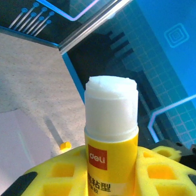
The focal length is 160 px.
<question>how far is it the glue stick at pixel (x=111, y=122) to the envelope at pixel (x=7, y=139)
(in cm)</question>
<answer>41.4 cm</answer>
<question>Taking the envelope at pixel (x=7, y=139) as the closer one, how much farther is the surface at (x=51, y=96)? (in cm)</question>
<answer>19.4 cm</answer>
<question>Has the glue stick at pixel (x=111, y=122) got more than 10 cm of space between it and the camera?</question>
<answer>no</answer>
